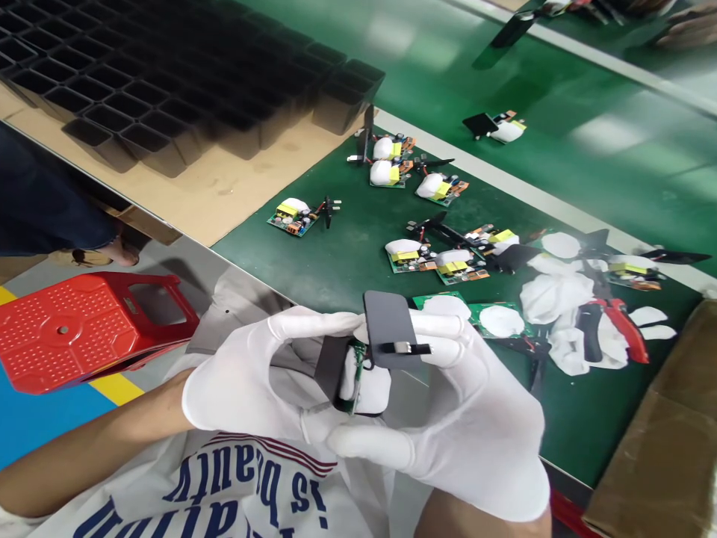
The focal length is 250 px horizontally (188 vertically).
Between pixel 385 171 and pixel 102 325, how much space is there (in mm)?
678

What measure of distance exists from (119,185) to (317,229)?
0.268m

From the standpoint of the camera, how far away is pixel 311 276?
299mm

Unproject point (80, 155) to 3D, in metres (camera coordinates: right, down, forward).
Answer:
(-0.357, -0.203, 0.230)

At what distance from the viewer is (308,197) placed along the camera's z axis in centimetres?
32.1

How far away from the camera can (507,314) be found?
34.2 cm

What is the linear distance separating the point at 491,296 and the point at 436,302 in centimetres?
9.7

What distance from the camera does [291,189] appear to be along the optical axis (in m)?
0.318

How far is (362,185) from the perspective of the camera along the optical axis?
355mm

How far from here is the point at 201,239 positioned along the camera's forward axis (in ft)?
0.850

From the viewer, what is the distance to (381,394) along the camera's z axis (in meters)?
0.152

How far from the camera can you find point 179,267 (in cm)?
89.4

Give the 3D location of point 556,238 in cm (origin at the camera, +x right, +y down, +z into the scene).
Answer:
(23.4, -5.1, 40.7)

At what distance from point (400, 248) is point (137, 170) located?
35.8 cm

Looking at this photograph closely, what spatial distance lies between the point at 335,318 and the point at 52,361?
691 mm

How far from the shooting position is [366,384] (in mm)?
149

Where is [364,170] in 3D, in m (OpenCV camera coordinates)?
(0.006, -0.182, 0.364)

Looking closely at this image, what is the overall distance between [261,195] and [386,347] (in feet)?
0.900
